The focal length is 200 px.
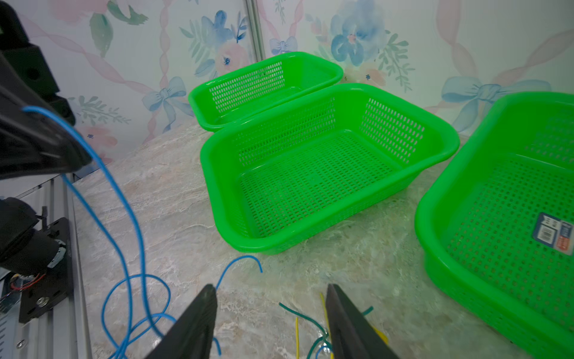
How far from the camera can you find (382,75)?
535mm

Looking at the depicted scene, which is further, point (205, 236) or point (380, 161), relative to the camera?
point (380, 161)

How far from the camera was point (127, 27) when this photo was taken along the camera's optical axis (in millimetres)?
505

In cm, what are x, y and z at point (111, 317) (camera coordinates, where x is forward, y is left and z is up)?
(28.5, 26.5, -19.4)

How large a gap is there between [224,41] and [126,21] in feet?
0.937

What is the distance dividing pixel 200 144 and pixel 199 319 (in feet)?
1.786

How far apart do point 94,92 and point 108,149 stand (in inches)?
6.33

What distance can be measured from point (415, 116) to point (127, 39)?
2.353 ft

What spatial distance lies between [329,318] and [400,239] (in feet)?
0.903

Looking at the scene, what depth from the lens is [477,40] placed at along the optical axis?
38.9cm

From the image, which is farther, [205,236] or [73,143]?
[205,236]

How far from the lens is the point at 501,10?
35.4cm

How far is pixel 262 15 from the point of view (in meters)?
0.711

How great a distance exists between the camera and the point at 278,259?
1.044 ft

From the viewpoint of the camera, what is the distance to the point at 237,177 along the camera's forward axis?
437mm

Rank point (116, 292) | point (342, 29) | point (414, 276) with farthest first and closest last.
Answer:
point (342, 29) > point (116, 292) > point (414, 276)

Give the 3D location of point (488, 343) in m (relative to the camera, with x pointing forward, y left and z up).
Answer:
(0.238, -0.221, -0.168)

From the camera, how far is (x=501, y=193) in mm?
350

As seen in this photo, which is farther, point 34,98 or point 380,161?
point 380,161

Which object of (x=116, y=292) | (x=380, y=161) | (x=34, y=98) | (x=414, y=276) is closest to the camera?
(x=34, y=98)

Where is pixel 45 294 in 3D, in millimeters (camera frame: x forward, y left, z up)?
(301, 394, -175)

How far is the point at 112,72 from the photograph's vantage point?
52.4cm

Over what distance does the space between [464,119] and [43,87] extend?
64.6cm
